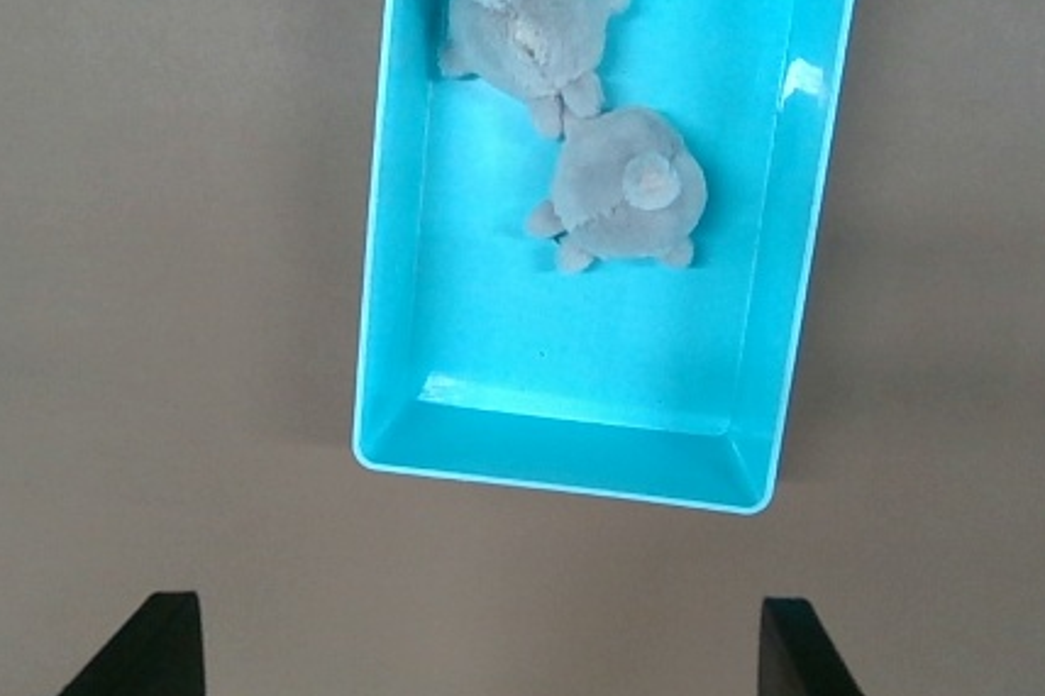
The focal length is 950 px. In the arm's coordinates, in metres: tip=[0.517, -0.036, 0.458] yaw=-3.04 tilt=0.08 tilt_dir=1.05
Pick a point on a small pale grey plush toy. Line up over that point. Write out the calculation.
Small pale grey plush toy: at (528, 13)
Spot straight below the gripper: (558, 279)
Offset right in the image ≈ -0.012 m
Offset up in the image ≈ 0.159 m
Image right, in the arm's axes = (cos(yaw), sin(yaw)) = (cos(-3.04), sin(-3.04)) = (-0.995, -0.101)
Image up, in the arm's axes = (-sin(yaw), cos(yaw)) = (0.101, -0.995)
Move = offset right × image right + offset up × image up = -0.012 × (-0.995, -0.101) + 0.159 × (0.101, -0.995) = (0.028, -0.157) m
New position = tip + move = (0.517, -0.036) + (0.028, -0.157) = (0.545, -0.193) m
Distance to move = √(0.028² + (-0.157)²) = 0.159 m
Lined up before the move (within 0.02 m)? 0.159 ≥ 0.02, so no
